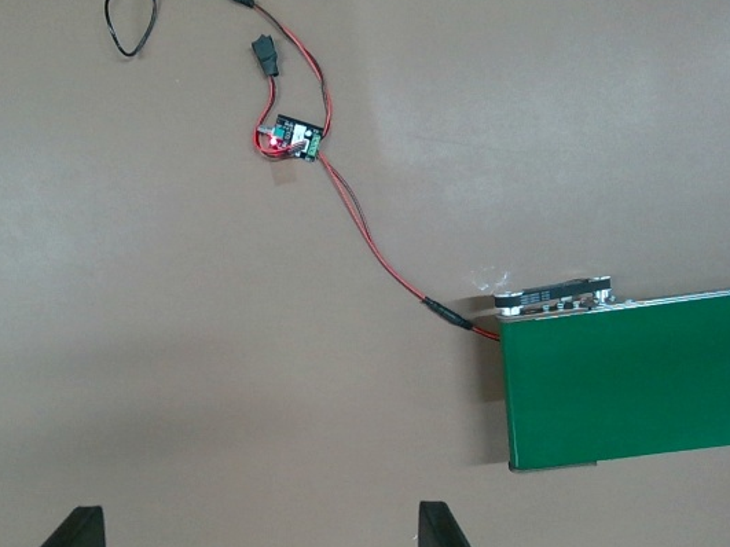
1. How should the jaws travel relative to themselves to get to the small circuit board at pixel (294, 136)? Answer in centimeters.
Right by 0.6 cm, up by 20.9 cm, forward by 39.5 cm.
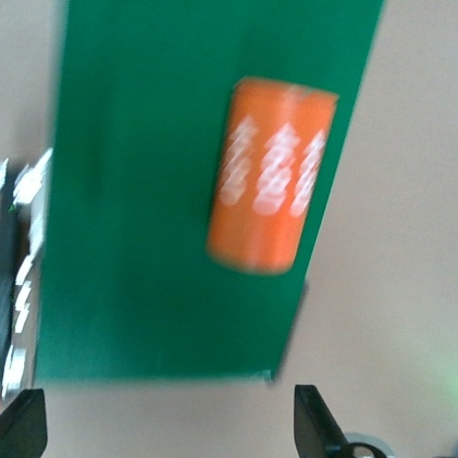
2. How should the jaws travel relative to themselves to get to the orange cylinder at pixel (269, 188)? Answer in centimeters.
Right by 4.4 cm, up by 8.2 cm, forward by 4.5 cm.
